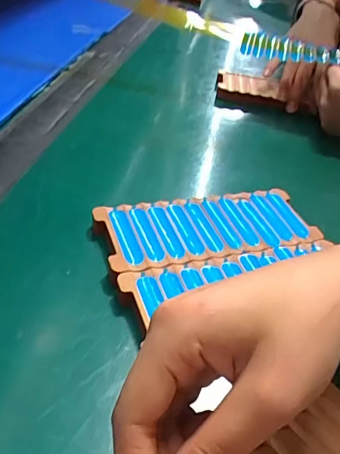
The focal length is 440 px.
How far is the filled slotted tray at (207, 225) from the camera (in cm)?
36.0
